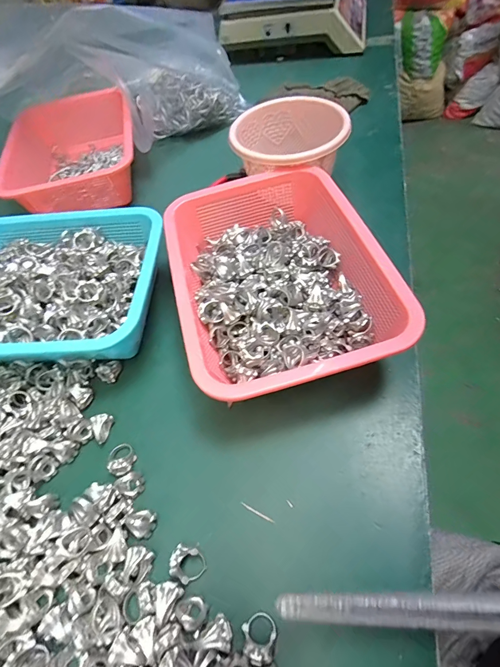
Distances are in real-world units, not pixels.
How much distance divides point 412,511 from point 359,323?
16.0 cm

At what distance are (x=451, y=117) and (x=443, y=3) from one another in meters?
0.624

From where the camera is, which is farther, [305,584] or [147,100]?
[147,100]

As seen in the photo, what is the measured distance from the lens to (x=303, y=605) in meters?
0.186

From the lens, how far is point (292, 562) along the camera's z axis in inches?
10.09

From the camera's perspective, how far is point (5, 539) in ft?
0.882

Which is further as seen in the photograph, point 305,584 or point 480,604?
point 305,584

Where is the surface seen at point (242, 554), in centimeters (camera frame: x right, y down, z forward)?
(-0.6, 17.0, 26.1)

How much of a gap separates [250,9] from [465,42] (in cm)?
147.5

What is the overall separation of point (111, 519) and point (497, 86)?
8.002 ft

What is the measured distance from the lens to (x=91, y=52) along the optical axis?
513 mm

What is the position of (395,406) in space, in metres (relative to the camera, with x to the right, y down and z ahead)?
(0.132, 0.067, 0.310)

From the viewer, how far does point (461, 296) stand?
1.241 meters

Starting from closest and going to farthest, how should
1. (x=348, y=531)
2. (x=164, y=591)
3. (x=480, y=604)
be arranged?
1. (x=480, y=604)
2. (x=164, y=591)
3. (x=348, y=531)

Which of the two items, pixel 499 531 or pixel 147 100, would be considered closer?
pixel 147 100

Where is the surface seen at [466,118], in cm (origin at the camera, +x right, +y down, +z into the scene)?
(125.3, -124.0, 195.9)

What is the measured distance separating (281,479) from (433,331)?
3.647 ft

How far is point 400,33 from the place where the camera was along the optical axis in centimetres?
160.5

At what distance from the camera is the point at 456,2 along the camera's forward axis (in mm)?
1500

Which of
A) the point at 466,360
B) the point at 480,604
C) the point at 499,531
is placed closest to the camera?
the point at 480,604

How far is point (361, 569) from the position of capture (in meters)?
0.251

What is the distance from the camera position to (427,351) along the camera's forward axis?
3.827ft

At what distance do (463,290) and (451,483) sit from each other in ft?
2.283
